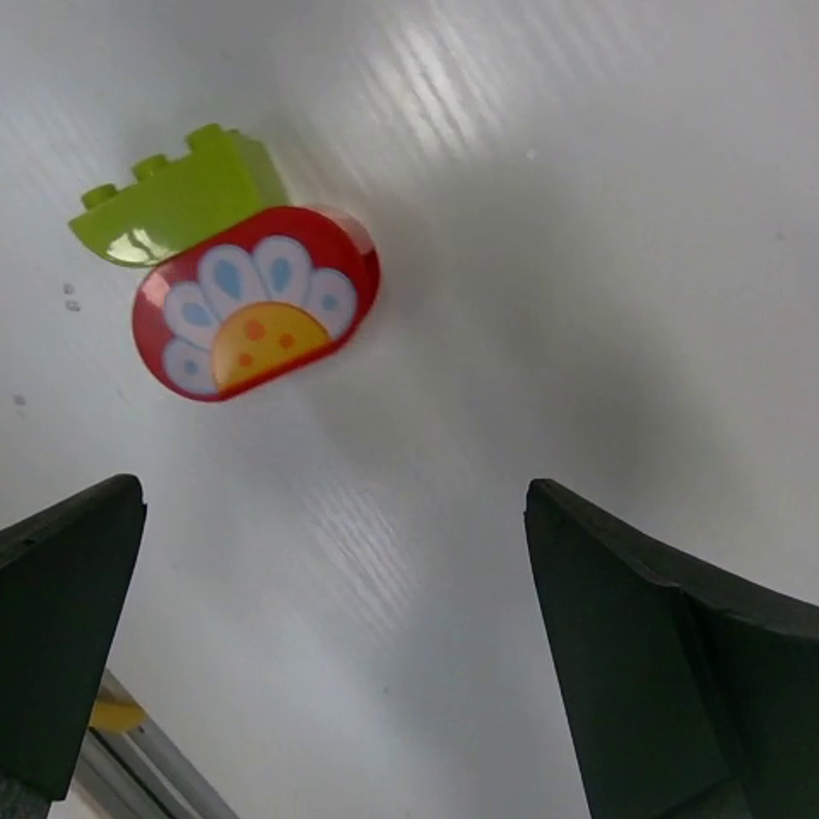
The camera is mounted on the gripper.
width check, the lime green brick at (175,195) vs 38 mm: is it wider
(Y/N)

N

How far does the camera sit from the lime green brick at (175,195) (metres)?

0.16

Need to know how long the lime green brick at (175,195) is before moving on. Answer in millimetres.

53

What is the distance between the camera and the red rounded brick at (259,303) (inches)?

7

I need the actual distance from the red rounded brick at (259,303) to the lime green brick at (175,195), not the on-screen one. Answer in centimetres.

3

